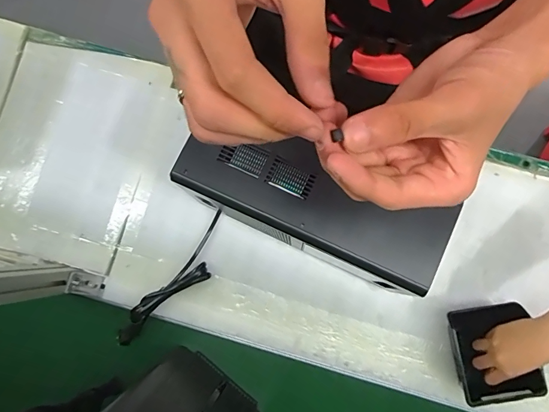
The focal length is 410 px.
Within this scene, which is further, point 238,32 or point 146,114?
point 146,114

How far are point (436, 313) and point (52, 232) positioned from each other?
2.174 feet

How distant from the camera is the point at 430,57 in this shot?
9.82 inches

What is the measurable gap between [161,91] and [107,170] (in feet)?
0.563

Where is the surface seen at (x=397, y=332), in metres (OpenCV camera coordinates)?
(0.203, 0.208, 0.673)

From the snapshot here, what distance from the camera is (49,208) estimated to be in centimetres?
74.7

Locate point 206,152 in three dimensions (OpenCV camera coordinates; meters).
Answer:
(-0.086, -0.069, 0.535)

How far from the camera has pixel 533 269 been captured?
0.670 m

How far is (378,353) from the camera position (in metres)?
0.669

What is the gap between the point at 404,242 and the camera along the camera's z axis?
0.503 metres

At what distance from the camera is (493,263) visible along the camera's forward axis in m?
0.689

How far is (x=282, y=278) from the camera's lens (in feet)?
2.314

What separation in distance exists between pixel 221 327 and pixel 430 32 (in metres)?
0.546

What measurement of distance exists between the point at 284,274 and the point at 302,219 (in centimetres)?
21.2

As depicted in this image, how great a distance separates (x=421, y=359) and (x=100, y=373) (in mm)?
543

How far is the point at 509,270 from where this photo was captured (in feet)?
2.228

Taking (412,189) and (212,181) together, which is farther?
(212,181)

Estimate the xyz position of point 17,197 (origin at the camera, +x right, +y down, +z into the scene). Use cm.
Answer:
(-45.0, -1.4, 75.0)

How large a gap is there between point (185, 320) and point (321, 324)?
0.747 feet

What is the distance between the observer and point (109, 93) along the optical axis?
77.2 cm

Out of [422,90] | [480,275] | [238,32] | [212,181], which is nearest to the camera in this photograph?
[238,32]

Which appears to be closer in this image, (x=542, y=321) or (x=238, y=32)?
(x=238, y=32)

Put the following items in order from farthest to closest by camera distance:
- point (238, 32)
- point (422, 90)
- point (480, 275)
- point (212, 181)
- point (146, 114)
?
1. point (146, 114)
2. point (480, 275)
3. point (212, 181)
4. point (422, 90)
5. point (238, 32)
